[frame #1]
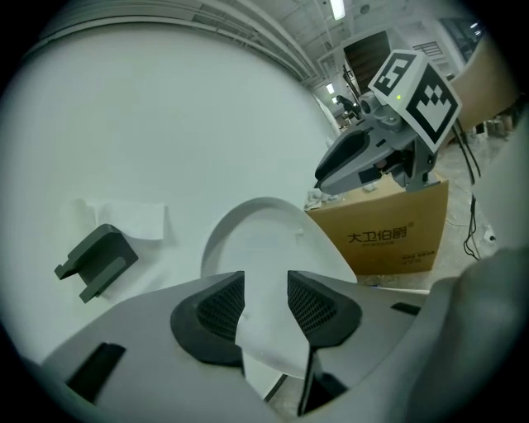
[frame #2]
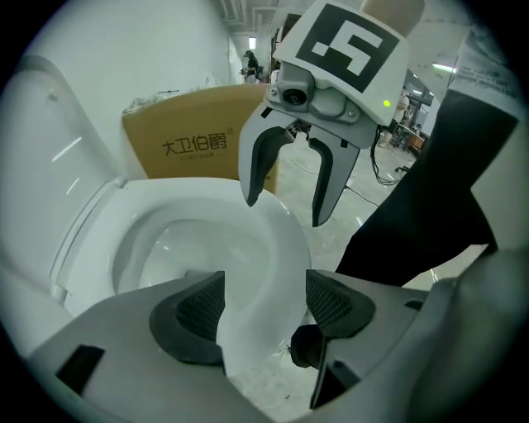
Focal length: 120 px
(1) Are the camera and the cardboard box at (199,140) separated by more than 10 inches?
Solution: yes
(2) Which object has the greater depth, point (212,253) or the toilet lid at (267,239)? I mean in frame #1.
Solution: I'd go with the toilet lid at (267,239).
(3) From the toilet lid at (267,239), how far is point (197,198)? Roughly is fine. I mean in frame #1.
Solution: It comes to 10 inches.
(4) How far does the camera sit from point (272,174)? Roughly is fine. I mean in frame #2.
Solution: It's roughly 27 inches from the lens.
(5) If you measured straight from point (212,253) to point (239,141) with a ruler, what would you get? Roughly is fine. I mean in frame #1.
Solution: ~20 inches
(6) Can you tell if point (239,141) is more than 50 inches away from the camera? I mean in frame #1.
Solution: no
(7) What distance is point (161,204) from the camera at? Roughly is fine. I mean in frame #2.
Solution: I'd say 10 inches.
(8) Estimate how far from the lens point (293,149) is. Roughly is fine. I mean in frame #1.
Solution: Looks like 34 inches.
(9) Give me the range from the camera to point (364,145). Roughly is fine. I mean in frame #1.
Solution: 5 inches from the camera.
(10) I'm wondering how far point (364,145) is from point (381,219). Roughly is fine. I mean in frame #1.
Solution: That's roughly 25 inches.
